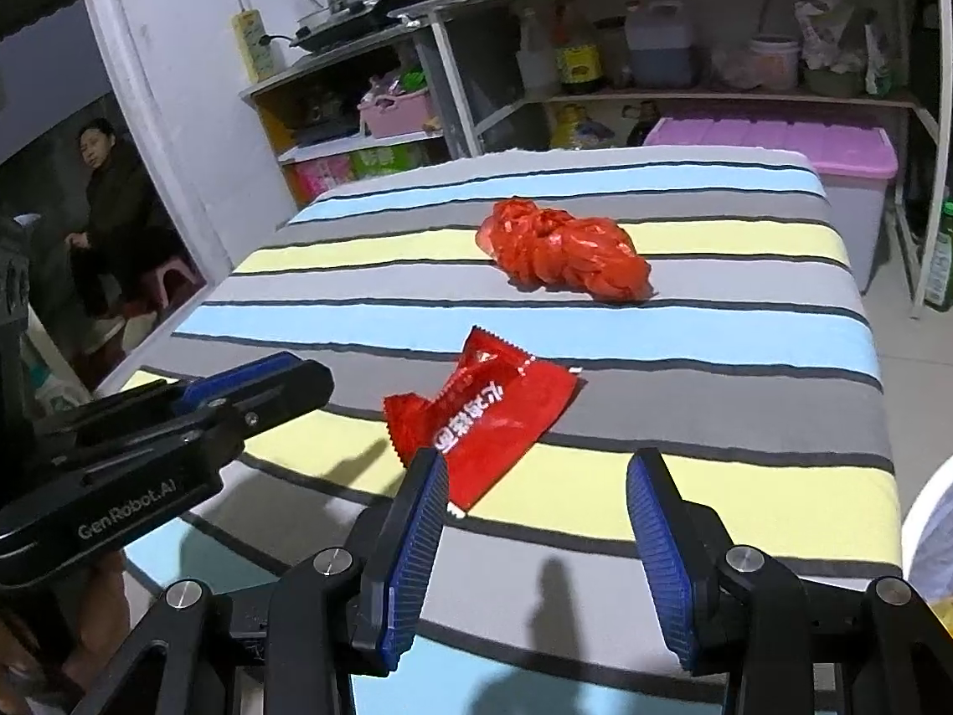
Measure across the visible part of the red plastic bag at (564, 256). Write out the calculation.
Real size: about 4.3 cm
Edges: (558, 284), (574, 218)
Size in the image = sqrt((574 - 558)^2 + (284 - 218)^2) = 68 px
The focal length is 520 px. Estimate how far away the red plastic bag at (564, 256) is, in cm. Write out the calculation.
Depth = focal length * real size / size in the image = 520 * 4.3 / 68 = 32.9 cm
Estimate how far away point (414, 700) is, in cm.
15.2
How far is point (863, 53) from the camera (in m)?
0.831
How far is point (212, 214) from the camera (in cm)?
129.1
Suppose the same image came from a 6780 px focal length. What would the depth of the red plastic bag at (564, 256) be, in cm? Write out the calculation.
Depth = focal length * real size / size in the image = 6780 * 4.3 / 68 = 428.7 cm
